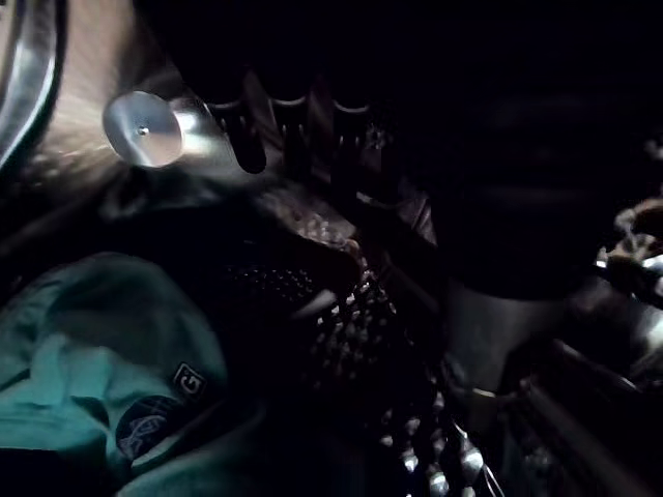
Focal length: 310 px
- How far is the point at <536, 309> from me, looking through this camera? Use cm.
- About 6.9 centimeters.
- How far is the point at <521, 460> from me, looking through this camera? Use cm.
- About 7.5 centimeters.
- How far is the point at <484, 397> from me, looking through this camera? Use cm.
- About 8.2 centimeters.
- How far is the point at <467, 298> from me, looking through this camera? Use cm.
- About 7.5 centimeters.
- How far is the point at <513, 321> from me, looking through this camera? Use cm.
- About 7.3 centimeters.
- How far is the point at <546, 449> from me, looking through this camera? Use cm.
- About 6.7 centimeters.
